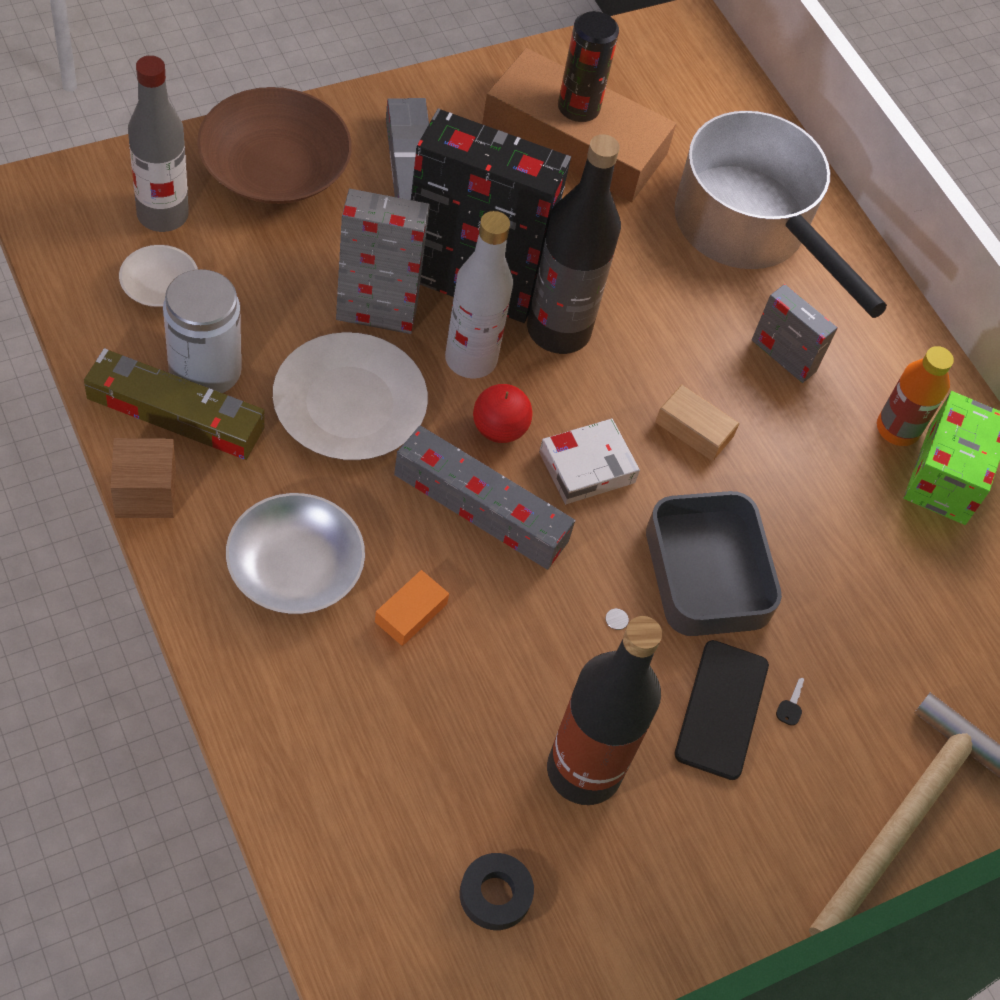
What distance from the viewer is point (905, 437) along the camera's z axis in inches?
72.65

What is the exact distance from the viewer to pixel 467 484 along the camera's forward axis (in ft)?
5.60

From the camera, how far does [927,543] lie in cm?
179.6

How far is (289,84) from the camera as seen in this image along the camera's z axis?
3.30 m

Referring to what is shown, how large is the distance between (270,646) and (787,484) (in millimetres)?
601

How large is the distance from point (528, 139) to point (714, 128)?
228 mm

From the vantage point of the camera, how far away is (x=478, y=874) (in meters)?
1.52

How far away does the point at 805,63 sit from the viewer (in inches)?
81.05

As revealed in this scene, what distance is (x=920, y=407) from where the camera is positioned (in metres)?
1.79

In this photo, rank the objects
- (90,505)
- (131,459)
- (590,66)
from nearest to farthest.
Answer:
(131,459), (590,66), (90,505)

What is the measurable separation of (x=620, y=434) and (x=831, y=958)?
68.0 cm

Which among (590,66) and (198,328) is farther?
(590,66)

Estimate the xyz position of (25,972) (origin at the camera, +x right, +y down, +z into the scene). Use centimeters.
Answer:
(-68.0, 67.7, 233.9)

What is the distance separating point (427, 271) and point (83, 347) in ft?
1.29

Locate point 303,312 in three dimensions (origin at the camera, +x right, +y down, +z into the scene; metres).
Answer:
(-0.224, -0.213, 1.857)

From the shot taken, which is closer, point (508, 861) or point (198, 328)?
point (508, 861)

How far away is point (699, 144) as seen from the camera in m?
1.98

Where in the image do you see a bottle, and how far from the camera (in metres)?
[577, 256], 1.724 metres

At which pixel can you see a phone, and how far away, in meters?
(722, 710), 1.651 meters
